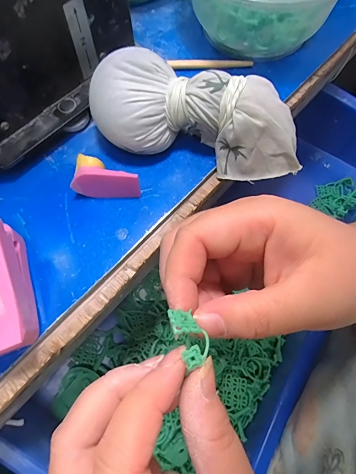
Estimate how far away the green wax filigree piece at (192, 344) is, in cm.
11.9
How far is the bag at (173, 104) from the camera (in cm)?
20.9
